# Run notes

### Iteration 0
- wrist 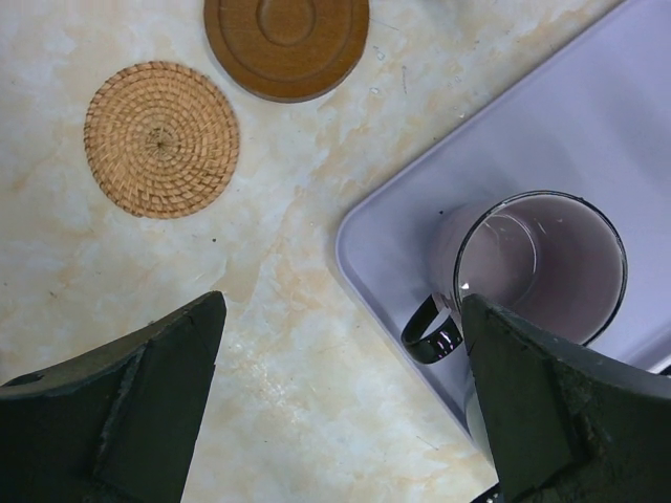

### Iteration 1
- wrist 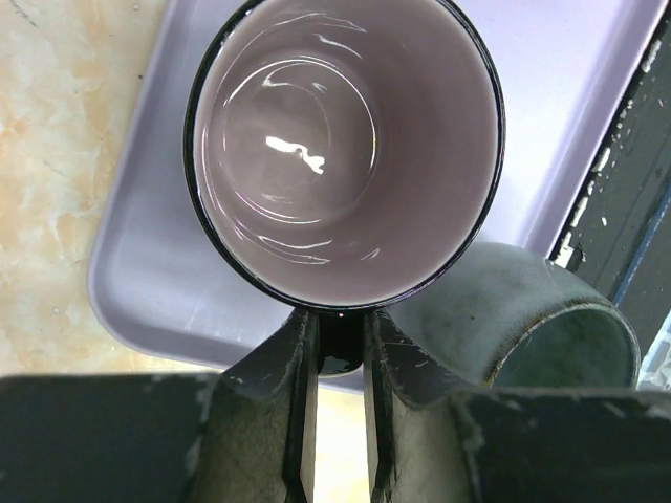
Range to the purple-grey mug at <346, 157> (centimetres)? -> Approximately 17.5cm.
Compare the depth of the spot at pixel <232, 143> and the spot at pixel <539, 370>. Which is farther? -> The spot at pixel <539, 370>.
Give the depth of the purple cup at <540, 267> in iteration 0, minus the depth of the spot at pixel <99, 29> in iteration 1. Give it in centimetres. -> 12.3cm.
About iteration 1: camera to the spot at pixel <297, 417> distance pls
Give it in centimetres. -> Approximately 7.9cm.
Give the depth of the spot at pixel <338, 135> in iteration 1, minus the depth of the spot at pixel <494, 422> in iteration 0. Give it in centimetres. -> 5.4cm.
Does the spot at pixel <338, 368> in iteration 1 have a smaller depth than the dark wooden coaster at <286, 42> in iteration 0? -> Yes.
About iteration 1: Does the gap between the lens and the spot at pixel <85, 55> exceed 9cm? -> Yes.
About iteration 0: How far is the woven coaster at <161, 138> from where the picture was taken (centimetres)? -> Approximately 27.8cm.
